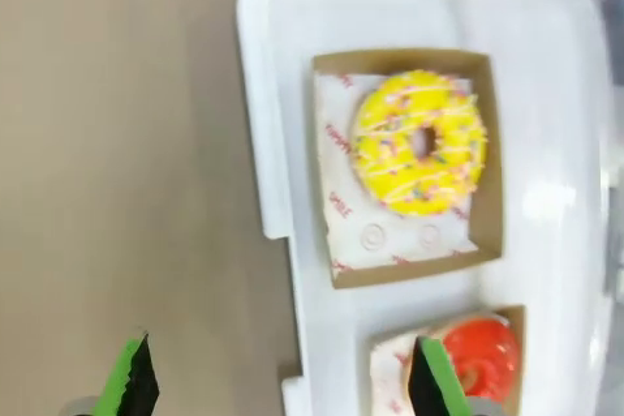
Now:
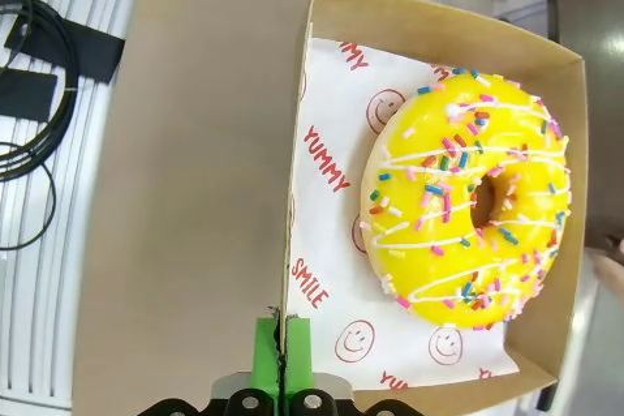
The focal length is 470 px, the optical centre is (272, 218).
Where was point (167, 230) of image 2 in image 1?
[1, 256]
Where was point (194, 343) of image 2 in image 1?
[91, 392]
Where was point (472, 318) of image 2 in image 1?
moved
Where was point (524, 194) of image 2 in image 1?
moved
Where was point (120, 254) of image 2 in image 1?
out of view
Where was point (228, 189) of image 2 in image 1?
[57, 176]
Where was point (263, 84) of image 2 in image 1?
[66, 7]
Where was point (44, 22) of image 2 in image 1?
out of view
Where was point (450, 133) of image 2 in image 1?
moved
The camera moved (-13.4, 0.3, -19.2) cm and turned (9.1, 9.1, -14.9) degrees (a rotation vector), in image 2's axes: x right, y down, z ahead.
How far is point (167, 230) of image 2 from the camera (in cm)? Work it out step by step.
In image 1: (1, 256)
Lens distortion: too large to triangulate
Depth by eye: about 43.9 cm
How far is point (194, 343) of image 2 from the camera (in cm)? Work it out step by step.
In image 1: (91, 392)
Lens distortion: too large to triangulate
Depth by eye: about 45.3 cm
